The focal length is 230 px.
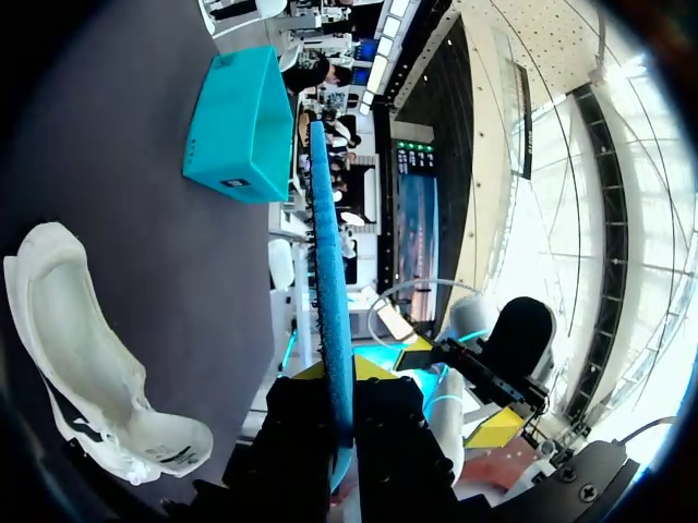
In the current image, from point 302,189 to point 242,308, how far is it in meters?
1.937

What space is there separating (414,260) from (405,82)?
6.190 meters

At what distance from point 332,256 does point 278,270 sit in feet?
4.802

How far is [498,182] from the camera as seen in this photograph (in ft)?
15.147

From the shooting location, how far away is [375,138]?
6926mm

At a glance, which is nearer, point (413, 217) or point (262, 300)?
point (262, 300)

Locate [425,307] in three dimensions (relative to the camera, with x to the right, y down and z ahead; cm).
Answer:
(247.1, 128.2, 687.7)

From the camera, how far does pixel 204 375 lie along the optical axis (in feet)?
1.226

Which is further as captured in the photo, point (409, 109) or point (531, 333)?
point (409, 109)

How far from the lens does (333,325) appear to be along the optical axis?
0.230 ft

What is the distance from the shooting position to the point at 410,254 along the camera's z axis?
722.4 cm

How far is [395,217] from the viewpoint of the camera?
7127mm

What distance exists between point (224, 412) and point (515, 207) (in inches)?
248.95

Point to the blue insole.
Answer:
[328,274]

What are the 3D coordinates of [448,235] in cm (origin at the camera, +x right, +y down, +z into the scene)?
(308.0, -94.1, 648.1)

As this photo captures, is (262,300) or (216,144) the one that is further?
(262,300)

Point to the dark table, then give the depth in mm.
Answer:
[165, 251], 284 mm

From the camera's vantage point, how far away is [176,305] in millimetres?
312

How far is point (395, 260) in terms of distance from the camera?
7.311 meters
